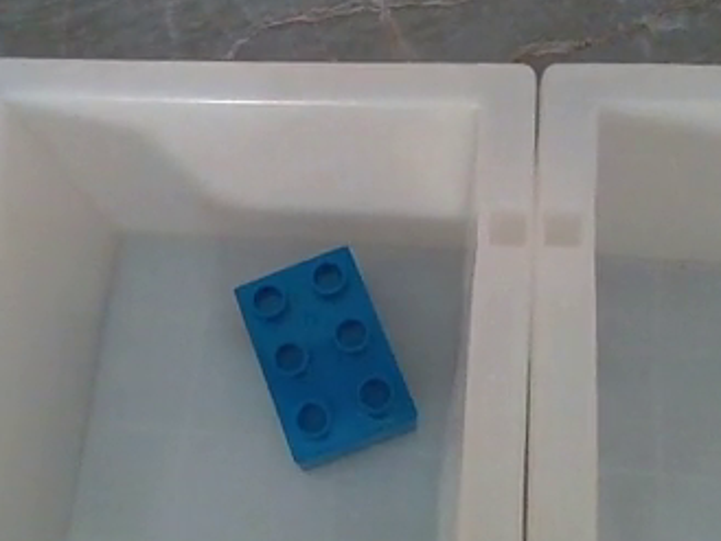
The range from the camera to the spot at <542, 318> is 6.1in.
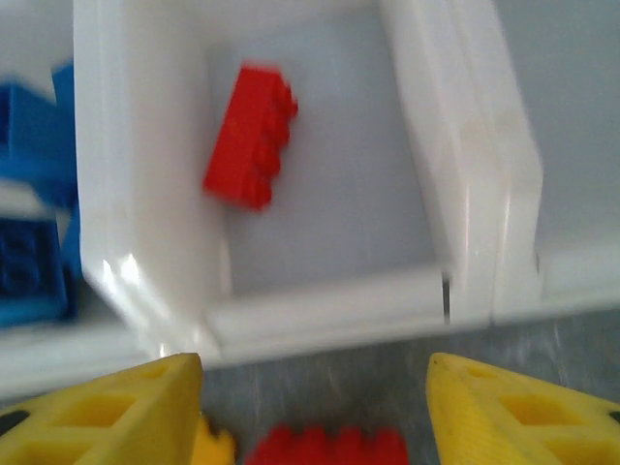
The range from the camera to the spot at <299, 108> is 7.9in.
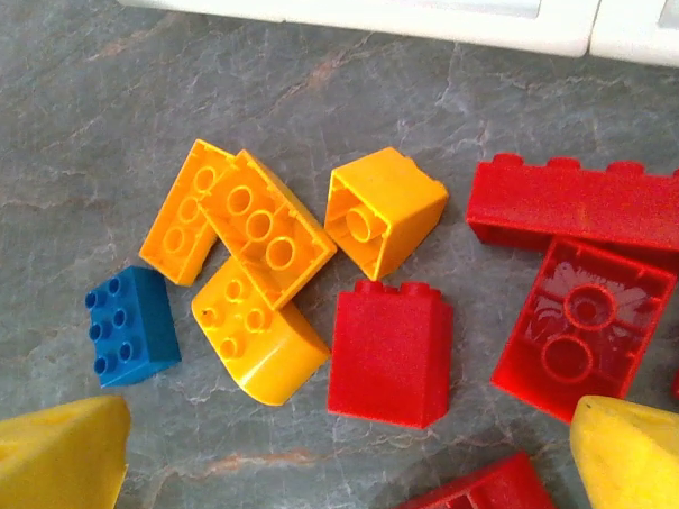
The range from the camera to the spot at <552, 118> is 6.1in.
